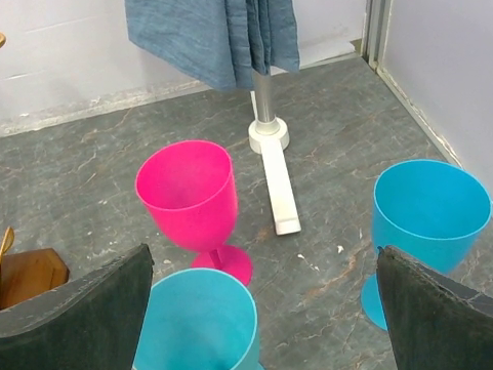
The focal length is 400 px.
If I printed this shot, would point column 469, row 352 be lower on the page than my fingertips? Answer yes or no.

yes

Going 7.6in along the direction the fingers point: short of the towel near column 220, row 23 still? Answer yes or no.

yes

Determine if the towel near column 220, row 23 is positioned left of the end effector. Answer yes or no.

yes

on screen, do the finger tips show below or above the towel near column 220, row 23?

below

